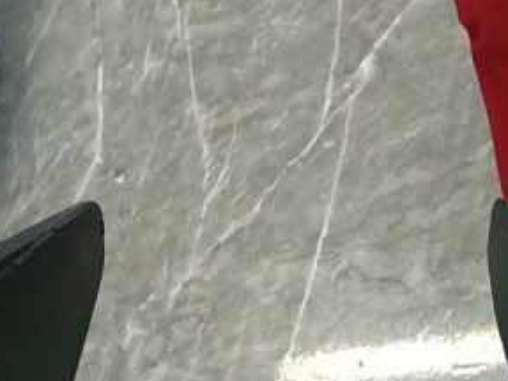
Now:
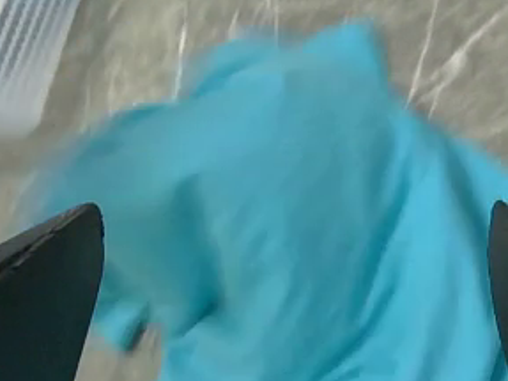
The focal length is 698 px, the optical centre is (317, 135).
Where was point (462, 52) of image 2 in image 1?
[371, 57]
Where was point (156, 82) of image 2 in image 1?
[79, 125]
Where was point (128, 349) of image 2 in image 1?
out of view
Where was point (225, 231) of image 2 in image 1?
moved
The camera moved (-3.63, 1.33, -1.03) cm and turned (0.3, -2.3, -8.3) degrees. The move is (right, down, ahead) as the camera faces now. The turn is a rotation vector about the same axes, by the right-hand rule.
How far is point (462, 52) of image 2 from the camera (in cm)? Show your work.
Match in image 1: (371, 57)
Lens distortion: small
Corrected for the turn = (371, 57) rotated by (-0.3, 2.3, 8.3) degrees = (410, 71)
Disparity in x = 410 - 462 = -52 px
Pixels from centre = 410 - 317 = 93 px
Depth = (focal length · move right - pixels from centre · move ahead) / disparity = (698 · (-3.63) - 93 · (-1.03)) / (-52) = (-2533.74 - (-95.79)) / (-52) = -2437.95 / (-52) = 46.9 cm
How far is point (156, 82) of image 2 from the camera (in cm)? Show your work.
Match in image 1: (79, 125)
Lens distortion: small
Corrected for the turn = (79, 125) rotated by (-0.3, 2.3, 8.3) degrees = (113, 97)
Disparity in x = 113 - 156 = -43 px
Pixels from centre = 113 - 317 = -204 px
Depth = (focal length · move right - pixels from centre · move ahead) / disparity = (698 · (-3.63) - (-204) · (-1.03)) / (-43) = (-2533.74 - 210.12) / (-43) = -2743.86 / (-43) = 63.8 cm
